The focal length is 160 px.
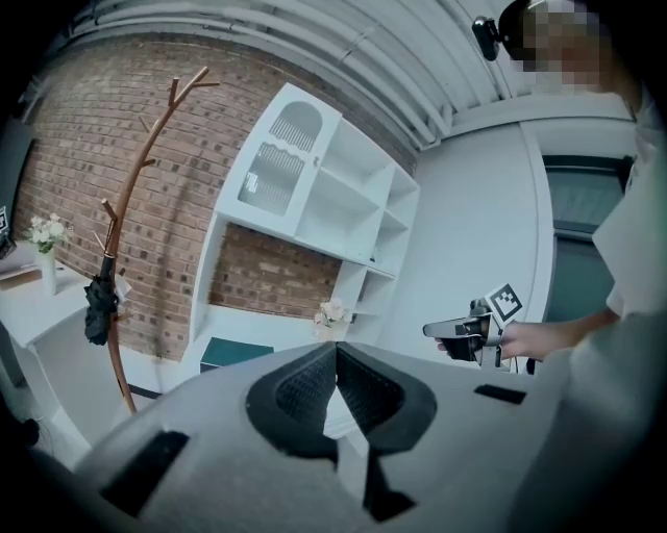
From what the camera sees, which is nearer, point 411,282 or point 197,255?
point 197,255

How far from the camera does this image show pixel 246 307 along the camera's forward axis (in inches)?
32.55

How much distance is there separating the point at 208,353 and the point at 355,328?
932 mm

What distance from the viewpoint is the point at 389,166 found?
2.697ft

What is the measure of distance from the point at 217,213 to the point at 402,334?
4.560 feet

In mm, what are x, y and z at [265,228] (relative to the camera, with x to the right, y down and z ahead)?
(-251, -140, 544)

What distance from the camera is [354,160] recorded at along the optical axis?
88.7 cm

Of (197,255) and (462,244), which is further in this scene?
(462,244)

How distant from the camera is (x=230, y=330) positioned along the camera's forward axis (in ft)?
2.163

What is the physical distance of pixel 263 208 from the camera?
20.53 inches

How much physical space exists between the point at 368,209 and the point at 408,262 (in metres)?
0.679

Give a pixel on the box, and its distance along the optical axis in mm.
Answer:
(231, 352), 444 mm

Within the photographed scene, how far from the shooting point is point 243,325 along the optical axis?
73.3 cm

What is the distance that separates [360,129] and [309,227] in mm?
941

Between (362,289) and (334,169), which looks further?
(362,289)

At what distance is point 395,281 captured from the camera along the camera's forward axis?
0.959m

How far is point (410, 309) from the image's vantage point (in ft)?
3.839

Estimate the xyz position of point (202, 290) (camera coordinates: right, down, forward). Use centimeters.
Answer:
(-52.2, 9.8, 52.0)
